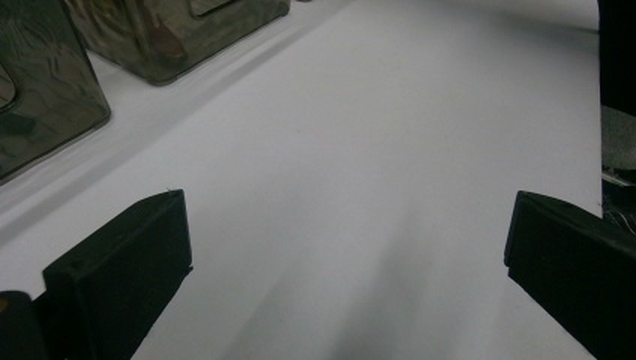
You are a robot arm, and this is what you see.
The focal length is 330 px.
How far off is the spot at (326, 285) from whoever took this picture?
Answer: It's about 13.8 cm away.
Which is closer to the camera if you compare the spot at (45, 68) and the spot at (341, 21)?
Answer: The nearer one is the spot at (45, 68).
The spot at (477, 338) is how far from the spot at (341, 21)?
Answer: 26.6 cm or so.
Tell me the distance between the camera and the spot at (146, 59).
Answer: Around 19.4 cm.
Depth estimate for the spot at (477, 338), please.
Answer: Its depth is about 13.1 cm.
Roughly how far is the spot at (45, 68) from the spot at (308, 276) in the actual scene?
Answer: Best guess: 14.8 cm.
